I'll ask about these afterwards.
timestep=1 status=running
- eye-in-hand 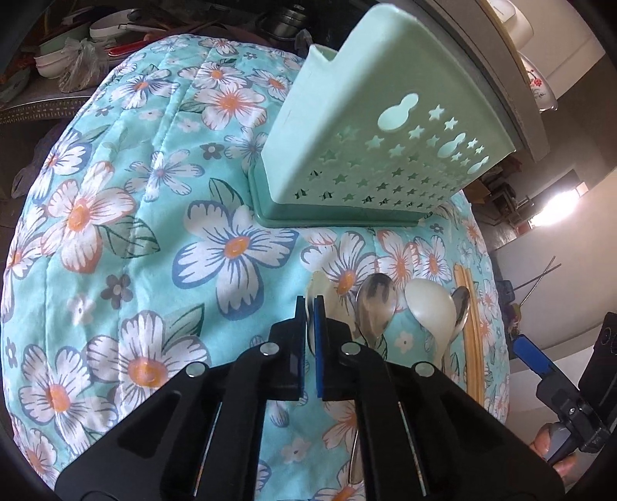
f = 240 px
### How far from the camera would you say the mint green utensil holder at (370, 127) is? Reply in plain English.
It's about 103 mm away.

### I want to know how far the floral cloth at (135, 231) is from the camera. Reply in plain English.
Around 99 mm.

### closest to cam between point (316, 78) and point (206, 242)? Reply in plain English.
Point (316, 78) sits closer.

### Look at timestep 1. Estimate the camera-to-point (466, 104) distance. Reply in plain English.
About 95 mm from the camera.

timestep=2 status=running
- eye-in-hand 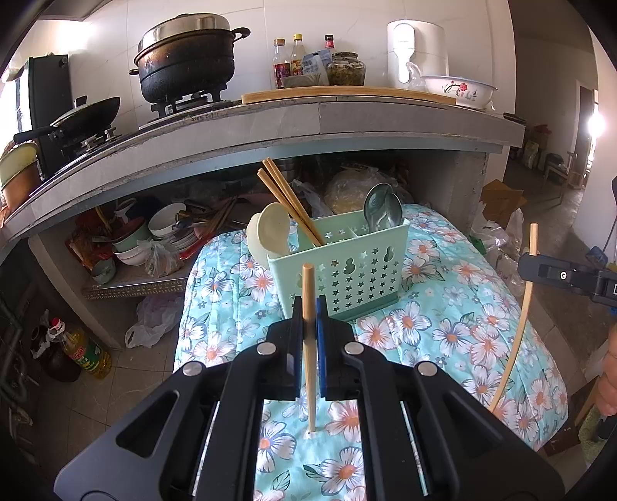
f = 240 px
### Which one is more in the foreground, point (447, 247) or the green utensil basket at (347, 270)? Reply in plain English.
The green utensil basket at (347, 270) is the nearer one.

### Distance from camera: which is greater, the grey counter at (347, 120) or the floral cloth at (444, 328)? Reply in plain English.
The grey counter is further away.

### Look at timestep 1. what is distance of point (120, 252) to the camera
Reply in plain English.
The depth is 93 mm.

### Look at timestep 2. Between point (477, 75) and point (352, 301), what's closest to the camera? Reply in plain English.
point (352, 301)

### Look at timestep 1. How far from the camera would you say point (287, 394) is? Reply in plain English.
It's roughly 66 mm from the lens.

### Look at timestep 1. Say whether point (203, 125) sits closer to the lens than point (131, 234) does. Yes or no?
no

